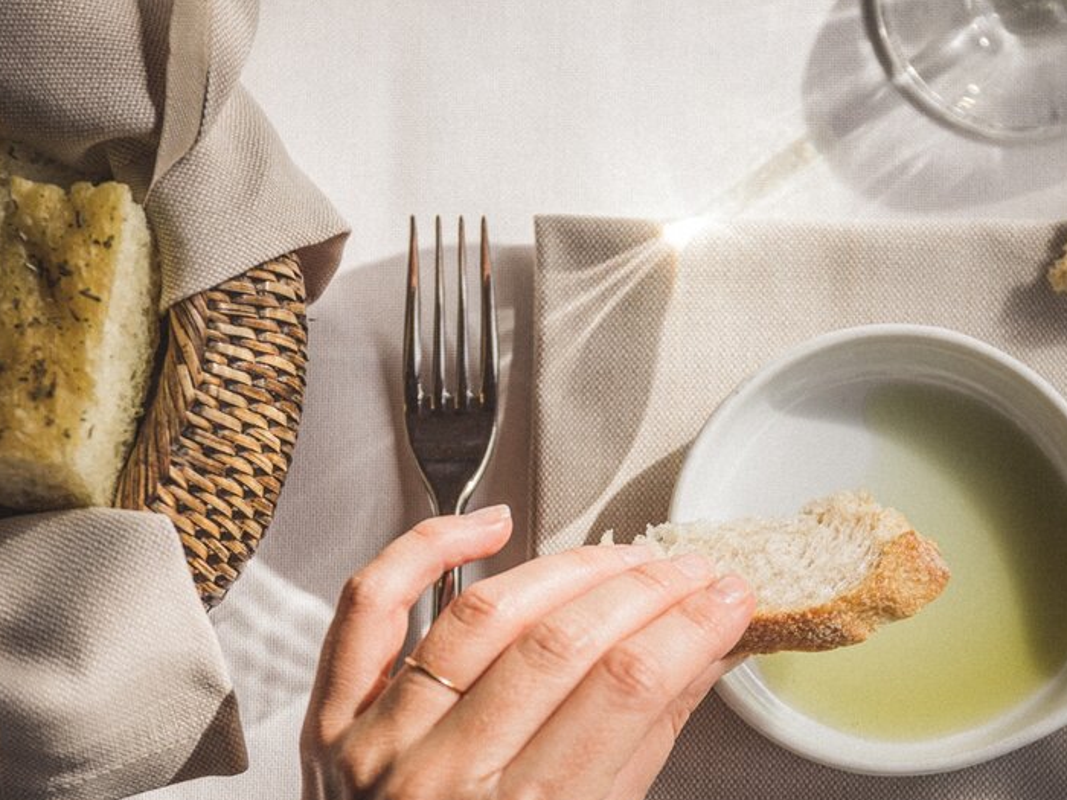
### Please work out how wide the silver fork near (439, 407) is. (in cm)
2.3

### Estimate how far from the lens the wicker bread basket near (223, 421) is. (in cm)
32.9

### If I'm looking through this camera, how far away is the silver fork near (439, 407)? (in cm)
38.9

